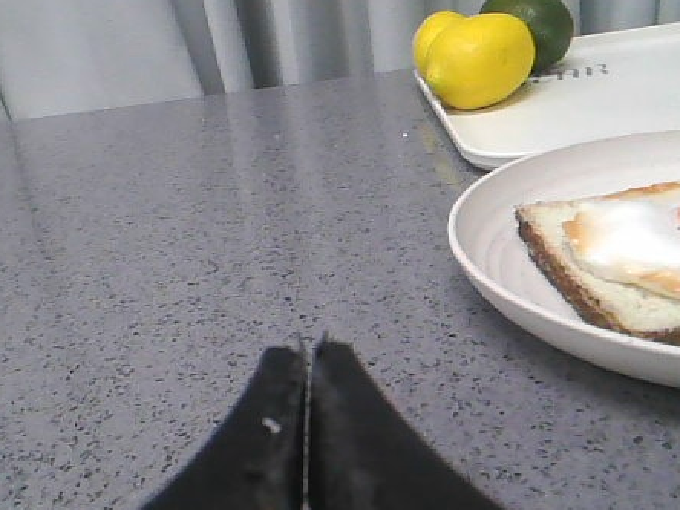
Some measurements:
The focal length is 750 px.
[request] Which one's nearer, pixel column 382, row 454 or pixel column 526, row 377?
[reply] pixel column 382, row 454
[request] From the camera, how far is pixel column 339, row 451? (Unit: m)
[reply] 0.087 m
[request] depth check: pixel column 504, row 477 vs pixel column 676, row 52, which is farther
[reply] pixel column 676, row 52
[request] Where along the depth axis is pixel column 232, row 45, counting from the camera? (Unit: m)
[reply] 0.688 m
